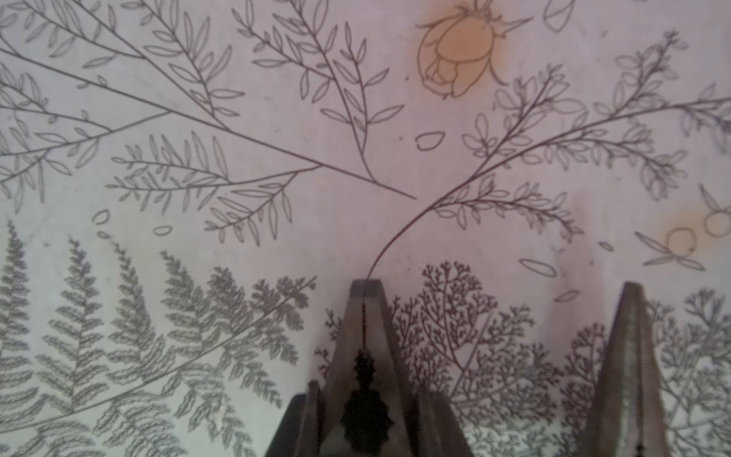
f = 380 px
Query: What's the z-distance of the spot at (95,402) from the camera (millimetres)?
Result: Estimated at 110 millimetres.
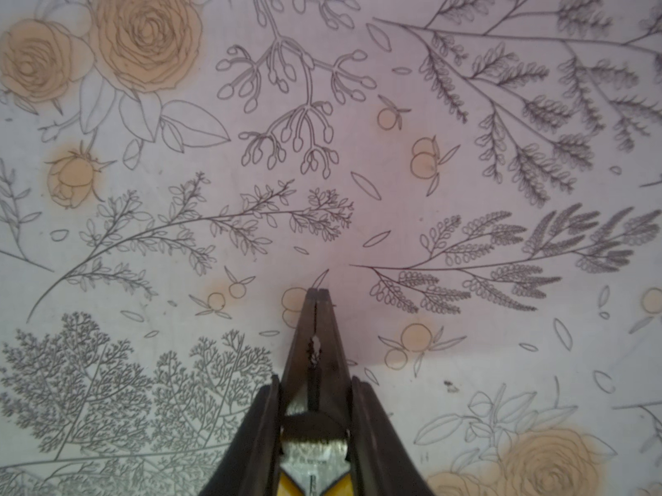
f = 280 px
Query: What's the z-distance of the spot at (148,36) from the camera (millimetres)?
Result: Estimated at 92 millimetres.
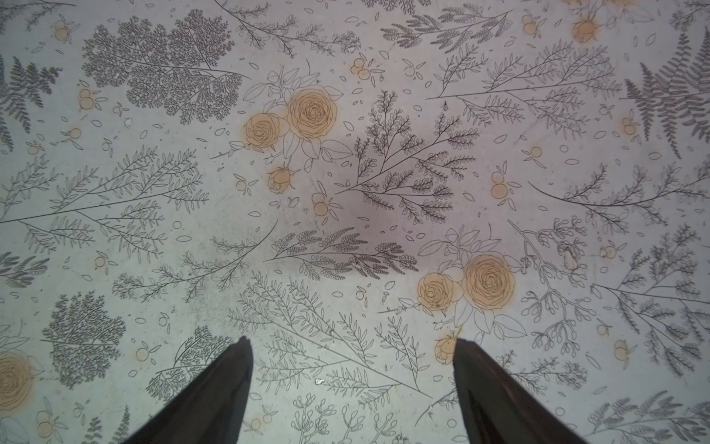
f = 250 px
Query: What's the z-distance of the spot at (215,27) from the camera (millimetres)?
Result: Estimated at 206 millimetres.
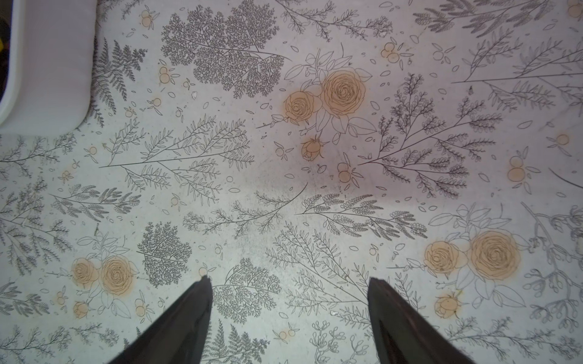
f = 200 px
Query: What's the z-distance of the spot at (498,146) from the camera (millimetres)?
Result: Estimated at 173 millimetres.
